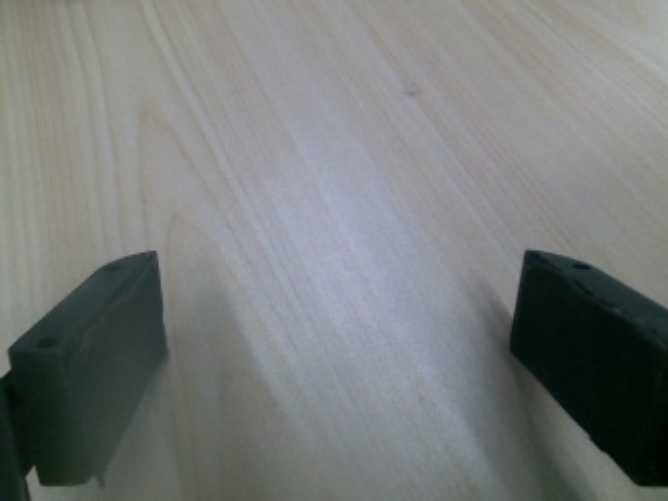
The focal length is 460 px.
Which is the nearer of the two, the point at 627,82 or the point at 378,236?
the point at 378,236

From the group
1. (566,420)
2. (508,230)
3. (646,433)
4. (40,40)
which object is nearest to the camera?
(646,433)

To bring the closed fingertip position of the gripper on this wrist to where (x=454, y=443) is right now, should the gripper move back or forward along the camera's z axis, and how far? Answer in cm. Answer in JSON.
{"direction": "back", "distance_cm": 1.9}

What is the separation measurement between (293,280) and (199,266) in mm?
24

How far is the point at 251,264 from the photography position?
11.1cm

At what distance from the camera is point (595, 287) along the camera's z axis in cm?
7.6

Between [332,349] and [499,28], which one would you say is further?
[499,28]

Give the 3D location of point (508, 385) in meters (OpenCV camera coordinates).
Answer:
(0.037, 0.029, 0.100)

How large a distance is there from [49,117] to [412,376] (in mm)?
128

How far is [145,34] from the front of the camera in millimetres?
152

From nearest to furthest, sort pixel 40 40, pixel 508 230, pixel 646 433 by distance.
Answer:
pixel 646 433
pixel 508 230
pixel 40 40

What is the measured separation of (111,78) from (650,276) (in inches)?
6.40

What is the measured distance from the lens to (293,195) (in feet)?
0.40

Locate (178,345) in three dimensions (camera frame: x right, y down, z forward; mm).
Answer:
(-35, 21, 100)

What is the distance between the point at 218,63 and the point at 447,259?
0.317 ft

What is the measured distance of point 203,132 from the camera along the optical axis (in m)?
0.13

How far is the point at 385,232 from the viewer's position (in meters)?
0.12

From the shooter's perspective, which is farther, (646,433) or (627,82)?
(627,82)

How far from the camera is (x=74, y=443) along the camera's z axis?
5.8 centimetres

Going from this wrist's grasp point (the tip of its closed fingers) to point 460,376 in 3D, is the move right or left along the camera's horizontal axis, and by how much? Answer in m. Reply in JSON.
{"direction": "right", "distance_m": 0.027}

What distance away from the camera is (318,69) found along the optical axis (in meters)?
0.15

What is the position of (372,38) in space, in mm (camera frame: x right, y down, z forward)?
(13, -72, 155)

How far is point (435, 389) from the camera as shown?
0.10m

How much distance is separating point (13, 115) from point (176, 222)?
6.8 centimetres

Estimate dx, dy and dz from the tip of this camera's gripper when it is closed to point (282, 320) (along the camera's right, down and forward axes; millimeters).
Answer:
(-12, 10, -9)

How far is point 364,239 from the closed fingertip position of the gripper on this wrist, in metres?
0.01

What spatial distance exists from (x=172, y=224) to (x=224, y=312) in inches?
1.13
